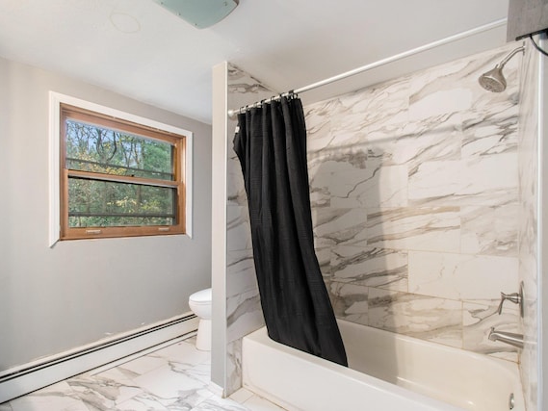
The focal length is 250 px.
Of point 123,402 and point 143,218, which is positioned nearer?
point 123,402

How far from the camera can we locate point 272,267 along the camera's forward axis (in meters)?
1.51

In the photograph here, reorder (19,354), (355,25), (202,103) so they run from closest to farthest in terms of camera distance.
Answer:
(355,25), (19,354), (202,103)

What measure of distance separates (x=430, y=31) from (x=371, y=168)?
88 centimetres

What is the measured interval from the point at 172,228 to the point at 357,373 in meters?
2.05

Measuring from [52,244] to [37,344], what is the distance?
2.20ft

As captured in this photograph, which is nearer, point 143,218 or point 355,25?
point 355,25

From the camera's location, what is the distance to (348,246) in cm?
205

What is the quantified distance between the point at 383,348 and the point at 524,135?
1.52 meters

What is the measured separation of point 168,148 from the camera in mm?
2626

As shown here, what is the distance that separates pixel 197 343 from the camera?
2274mm

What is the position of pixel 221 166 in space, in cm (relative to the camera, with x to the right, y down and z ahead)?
(-35, -26, 171)

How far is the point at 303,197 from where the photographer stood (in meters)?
1.46

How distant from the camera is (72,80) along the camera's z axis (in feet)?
6.36

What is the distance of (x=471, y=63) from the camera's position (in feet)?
5.22

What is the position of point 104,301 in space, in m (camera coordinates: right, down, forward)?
(-1.37, 0.78, 2.07)

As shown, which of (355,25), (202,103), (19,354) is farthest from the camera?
(202,103)

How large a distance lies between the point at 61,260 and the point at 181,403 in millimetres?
1317

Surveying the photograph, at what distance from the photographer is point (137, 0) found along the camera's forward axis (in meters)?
1.19

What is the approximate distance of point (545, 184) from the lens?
64 centimetres

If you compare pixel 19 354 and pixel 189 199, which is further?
pixel 189 199

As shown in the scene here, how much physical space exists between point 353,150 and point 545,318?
5.18 ft

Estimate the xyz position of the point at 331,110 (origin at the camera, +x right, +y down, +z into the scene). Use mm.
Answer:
(500, -821, 2194)
